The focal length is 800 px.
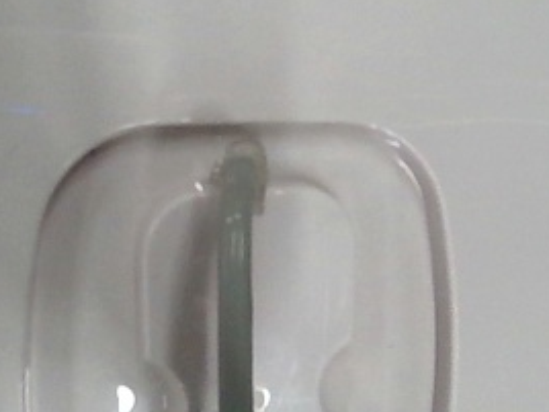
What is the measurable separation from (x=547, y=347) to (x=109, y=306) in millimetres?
124

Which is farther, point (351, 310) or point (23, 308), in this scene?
point (351, 310)

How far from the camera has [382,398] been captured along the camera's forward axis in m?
0.200

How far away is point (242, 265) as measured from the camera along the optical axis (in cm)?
15.4

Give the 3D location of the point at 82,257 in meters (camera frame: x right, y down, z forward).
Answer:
(-0.042, 0.011, 0.176)

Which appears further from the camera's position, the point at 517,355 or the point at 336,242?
the point at 517,355

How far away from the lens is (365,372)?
199mm

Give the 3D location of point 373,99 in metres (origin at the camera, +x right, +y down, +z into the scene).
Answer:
(0.023, -0.025, 0.184)

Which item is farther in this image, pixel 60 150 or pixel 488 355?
pixel 488 355

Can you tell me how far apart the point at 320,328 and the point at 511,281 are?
0.183 ft

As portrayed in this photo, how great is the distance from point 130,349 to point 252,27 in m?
0.077

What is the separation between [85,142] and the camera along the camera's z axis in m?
0.172

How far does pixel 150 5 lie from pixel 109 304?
6.6 centimetres

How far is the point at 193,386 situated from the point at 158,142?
0.182 feet

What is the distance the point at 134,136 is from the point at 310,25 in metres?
0.046

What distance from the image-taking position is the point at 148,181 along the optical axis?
6.93 inches

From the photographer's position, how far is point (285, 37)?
0.580ft

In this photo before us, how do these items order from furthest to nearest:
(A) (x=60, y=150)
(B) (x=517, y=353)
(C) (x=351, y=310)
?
(B) (x=517, y=353) > (C) (x=351, y=310) > (A) (x=60, y=150)

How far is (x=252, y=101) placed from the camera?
179 millimetres

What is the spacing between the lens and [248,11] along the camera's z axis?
174mm

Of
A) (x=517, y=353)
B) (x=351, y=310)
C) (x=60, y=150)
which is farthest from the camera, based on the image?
(x=517, y=353)

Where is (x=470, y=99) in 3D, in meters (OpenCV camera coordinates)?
(0.047, -0.026, 0.190)

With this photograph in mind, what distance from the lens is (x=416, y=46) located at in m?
0.183
